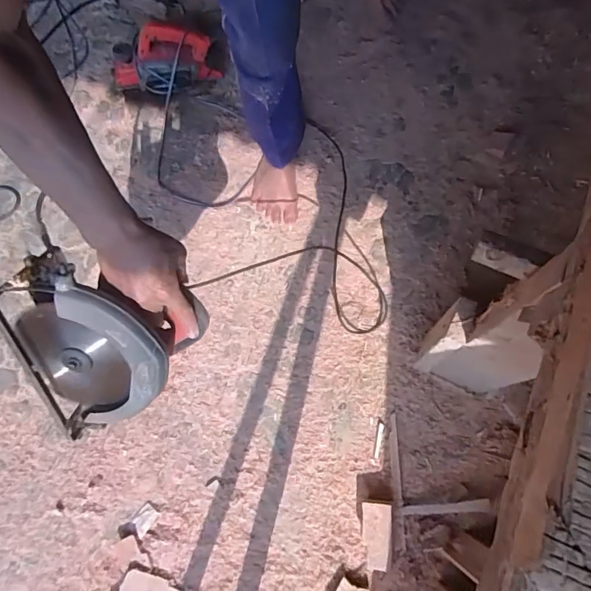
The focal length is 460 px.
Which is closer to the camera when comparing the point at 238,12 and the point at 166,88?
the point at 238,12

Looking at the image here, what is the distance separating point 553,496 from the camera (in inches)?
11.29

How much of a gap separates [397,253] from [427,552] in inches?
23.64

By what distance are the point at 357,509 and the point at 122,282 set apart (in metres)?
0.65

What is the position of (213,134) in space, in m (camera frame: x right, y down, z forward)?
(-0.202, -0.405, 1.133)

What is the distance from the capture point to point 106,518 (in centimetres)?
95.1

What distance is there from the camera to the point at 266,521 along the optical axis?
0.93 meters

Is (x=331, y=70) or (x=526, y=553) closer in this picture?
(x=526, y=553)

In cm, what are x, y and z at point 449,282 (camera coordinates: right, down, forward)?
(34.4, -3.2, 100.1)

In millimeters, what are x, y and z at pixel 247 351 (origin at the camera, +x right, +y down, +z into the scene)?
(-101, 118, 1016)

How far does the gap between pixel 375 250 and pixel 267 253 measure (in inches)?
9.88

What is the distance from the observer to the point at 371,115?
112.5 cm

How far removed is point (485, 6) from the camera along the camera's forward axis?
45.56 inches

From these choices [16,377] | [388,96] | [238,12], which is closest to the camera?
[238,12]

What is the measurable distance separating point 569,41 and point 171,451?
1328 millimetres

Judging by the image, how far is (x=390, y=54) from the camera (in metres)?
1.14

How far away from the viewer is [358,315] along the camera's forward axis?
1.01 m

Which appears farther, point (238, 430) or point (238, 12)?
point (238, 430)

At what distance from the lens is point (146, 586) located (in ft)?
2.95

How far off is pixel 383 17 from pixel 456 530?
1200 millimetres

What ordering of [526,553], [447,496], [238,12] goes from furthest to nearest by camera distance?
[447,496] → [238,12] → [526,553]

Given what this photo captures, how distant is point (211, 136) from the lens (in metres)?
1.13

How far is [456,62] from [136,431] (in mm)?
1157
